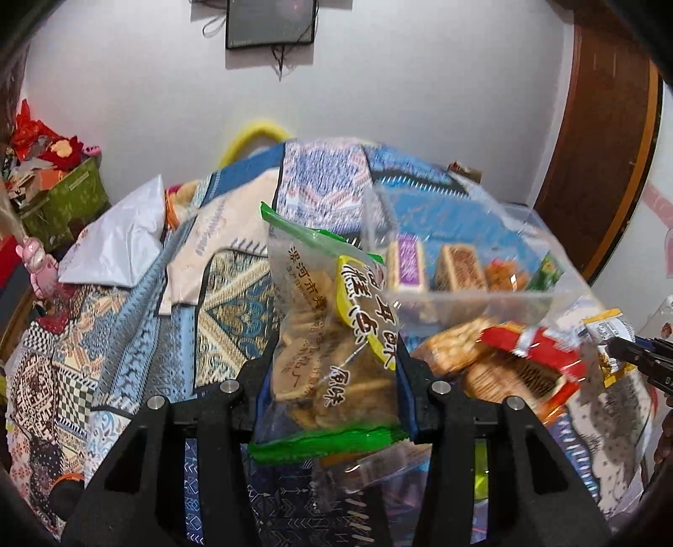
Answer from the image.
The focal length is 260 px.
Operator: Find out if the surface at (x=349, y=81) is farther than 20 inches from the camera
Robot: yes
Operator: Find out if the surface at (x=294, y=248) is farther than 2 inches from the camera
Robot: yes
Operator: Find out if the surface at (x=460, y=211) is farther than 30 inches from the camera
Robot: no
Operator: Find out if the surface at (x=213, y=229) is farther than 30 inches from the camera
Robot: no
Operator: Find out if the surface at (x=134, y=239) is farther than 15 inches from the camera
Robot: yes
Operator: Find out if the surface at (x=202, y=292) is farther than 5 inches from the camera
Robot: yes
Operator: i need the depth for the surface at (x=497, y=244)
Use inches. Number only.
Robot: 14
